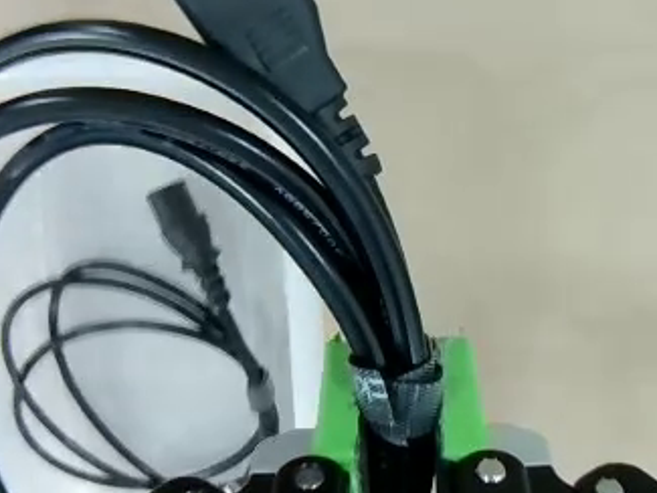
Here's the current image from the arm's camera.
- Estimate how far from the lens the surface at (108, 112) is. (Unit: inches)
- about 5.0 inches
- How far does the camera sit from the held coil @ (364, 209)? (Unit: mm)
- about 127 millimeters
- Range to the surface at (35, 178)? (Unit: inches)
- about 14.7 inches
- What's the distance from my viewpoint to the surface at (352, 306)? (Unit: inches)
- about 5.2 inches
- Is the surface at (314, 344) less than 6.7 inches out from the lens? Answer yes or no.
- no
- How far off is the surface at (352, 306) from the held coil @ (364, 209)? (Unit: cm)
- about 1.8 centimeters
